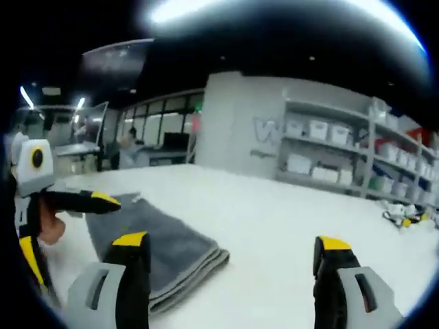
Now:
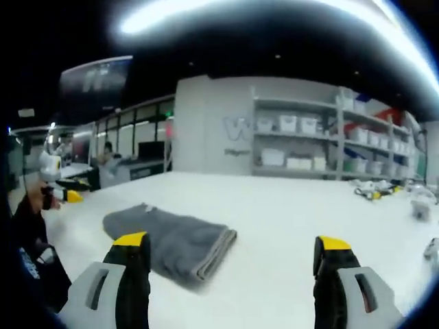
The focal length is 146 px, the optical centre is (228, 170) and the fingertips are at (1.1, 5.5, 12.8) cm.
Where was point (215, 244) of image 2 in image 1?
[194, 265]
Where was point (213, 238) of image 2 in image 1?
[194, 257]
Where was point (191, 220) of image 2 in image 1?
[177, 224]
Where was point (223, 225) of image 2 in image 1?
[213, 240]
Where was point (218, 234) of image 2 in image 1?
[202, 252]
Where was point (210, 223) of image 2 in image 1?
[198, 235]
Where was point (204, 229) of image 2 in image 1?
[188, 242]
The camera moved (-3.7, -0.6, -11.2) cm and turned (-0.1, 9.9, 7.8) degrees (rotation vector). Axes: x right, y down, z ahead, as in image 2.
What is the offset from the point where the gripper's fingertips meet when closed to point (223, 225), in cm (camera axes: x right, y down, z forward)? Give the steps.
In image 1: (213, 240)
Lens distortion: small
Corrected for the turn = (213, 240) rotated by (0.1, -9.9, -7.8) degrees = (197, 245)
Parallax in x = 197 − 223 = -26 px
Pixels from centre = 197 − 228 = -31 px
Depth = (focal length × move right − pixels from centre × move ahead) ÷ parallax = (146 × (-3.7) − (-31) × (-11.2)) ÷ (-26) = (-540.2 − 347.2) ÷ (-26) = -887.4 ÷ (-26) = 34.1 cm
Right of the camera ≈ -1.3 cm
Down from the camera ≈ 13.4 cm
Offset = (right, down, depth) − fingertips = (-1.3, 13.4, 34.1) − (1.1, 5.5, 12.8) = (-2.4, 7.9, 21.3) cm
Would the fingertips close on that exact spot? no
